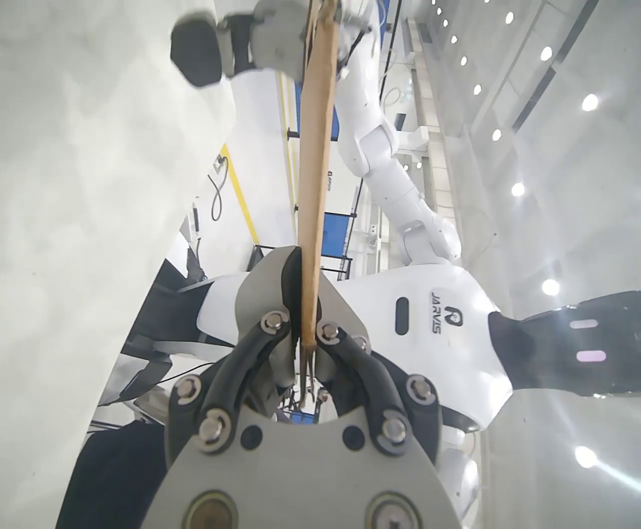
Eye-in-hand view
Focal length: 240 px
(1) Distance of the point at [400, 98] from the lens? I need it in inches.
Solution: 211.6
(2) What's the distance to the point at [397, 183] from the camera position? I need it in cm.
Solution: 54.0
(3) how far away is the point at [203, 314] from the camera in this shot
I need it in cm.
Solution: 56.5
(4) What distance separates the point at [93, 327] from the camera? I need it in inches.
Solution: 12.3
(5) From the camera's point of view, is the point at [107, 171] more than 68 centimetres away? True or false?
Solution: false
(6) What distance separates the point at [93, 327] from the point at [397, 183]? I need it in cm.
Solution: 61.3
